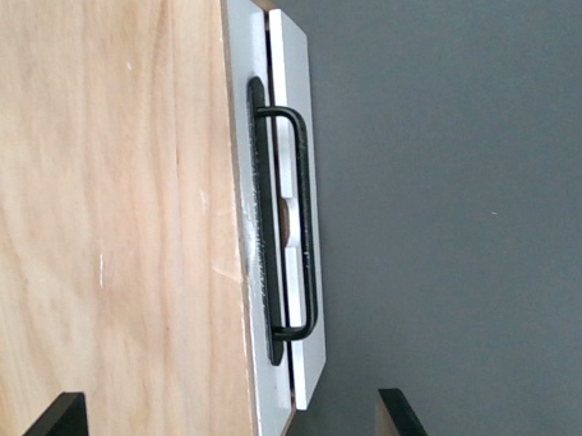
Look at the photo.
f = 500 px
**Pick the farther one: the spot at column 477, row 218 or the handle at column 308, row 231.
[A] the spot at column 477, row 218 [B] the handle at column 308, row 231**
[A]

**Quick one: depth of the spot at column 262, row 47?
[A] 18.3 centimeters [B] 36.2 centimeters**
[B]

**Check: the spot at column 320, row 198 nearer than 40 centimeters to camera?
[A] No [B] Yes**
[A]

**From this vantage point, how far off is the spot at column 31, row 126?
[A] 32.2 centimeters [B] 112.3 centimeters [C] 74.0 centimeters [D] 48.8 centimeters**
[A]

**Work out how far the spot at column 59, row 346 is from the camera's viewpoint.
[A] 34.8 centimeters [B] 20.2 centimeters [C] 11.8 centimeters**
[A]

